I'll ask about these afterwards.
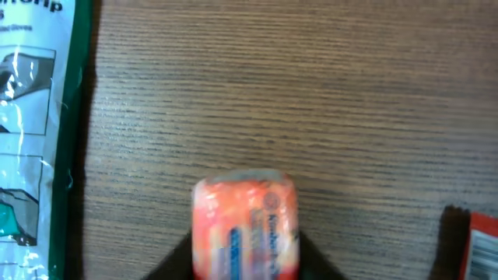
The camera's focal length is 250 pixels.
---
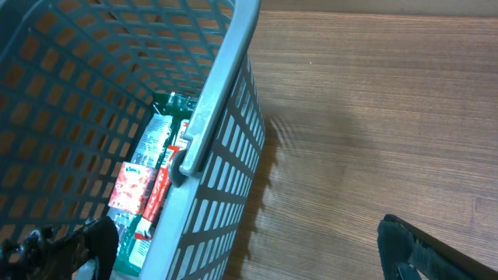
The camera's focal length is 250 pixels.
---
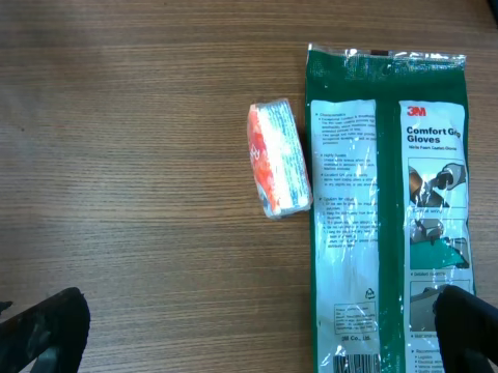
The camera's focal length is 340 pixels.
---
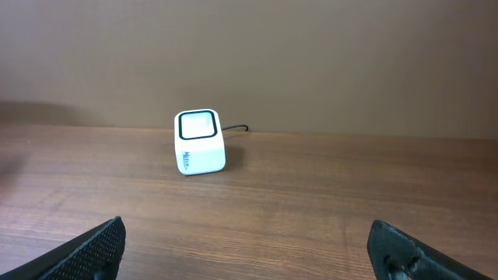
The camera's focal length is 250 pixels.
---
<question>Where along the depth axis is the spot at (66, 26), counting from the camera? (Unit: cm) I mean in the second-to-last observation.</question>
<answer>About 26.4 cm.</answer>
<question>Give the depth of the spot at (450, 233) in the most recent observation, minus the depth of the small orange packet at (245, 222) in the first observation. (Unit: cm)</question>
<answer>25.5 cm.</answer>
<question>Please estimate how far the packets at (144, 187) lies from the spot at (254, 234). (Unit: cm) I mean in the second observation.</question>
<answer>About 18.4 cm.</answer>
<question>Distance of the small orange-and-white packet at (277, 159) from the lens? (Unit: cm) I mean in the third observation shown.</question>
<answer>About 21.0 cm.</answer>
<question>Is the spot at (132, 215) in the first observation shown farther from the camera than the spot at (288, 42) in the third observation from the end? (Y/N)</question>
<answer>N.</answer>
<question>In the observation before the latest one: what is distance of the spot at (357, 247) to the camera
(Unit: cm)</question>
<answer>About 24.6 cm.</answer>
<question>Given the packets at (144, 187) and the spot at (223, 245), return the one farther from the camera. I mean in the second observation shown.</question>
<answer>The packets at (144, 187).</answer>
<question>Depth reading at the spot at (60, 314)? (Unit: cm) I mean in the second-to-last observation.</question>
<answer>About 8.2 cm.</answer>
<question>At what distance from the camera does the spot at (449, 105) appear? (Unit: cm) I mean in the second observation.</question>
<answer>About 36.8 cm.</answer>
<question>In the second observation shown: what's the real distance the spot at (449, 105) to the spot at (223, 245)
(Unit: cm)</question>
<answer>About 37.6 cm.</answer>
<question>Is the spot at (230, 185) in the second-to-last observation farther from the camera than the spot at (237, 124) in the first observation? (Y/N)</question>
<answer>Y.</answer>
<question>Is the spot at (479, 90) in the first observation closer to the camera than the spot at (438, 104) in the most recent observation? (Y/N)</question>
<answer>Y.</answer>
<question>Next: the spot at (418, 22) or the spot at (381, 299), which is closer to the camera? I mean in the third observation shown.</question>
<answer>The spot at (381, 299).</answer>
